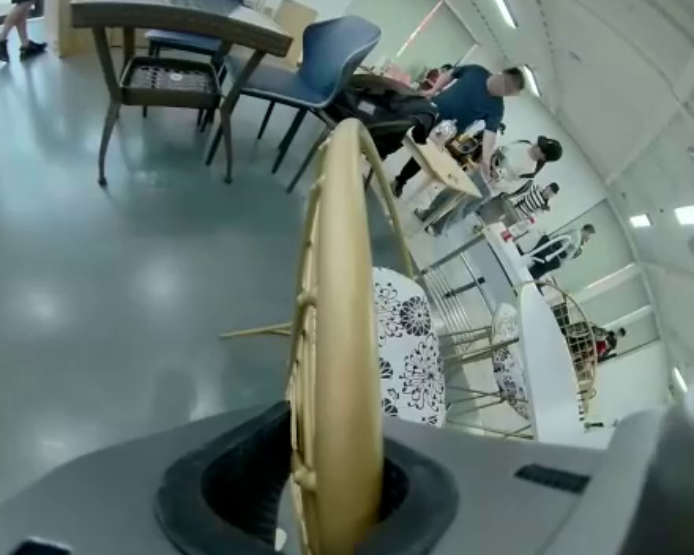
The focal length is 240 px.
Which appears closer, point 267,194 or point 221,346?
point 221,346

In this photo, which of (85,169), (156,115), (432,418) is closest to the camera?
(432,418)

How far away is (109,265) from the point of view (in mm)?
570

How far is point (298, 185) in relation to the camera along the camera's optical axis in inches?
52.68

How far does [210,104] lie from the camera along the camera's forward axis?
2.528 feet

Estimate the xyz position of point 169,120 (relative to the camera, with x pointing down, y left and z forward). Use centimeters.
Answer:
(-96.2, 98.6, 101.7)

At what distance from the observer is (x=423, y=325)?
507mm

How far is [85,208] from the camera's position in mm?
573

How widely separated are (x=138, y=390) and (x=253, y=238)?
2.458ft

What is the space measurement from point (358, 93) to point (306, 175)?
1.827 feet

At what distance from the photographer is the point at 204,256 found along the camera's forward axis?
0.82 metres

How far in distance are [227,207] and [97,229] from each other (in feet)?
1.88

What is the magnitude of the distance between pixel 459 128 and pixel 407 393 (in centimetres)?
225.5

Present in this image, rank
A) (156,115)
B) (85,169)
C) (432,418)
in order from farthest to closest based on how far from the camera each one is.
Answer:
(156,115) > (85,169) > (432,418)

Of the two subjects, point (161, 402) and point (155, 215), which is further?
point (155, 215)

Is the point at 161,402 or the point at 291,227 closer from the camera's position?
the point at 161,402

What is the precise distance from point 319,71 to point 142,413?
59.69 inches

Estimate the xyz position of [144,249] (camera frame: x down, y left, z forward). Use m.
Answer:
(-0.114, 0.732, 0.675)

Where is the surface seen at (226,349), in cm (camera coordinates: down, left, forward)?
(24.7, 40.5, 71.8)

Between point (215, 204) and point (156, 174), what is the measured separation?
32.5cm

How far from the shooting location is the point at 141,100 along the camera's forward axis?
574 mm

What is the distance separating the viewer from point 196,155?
1.02 m

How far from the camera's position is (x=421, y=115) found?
3.221 feet
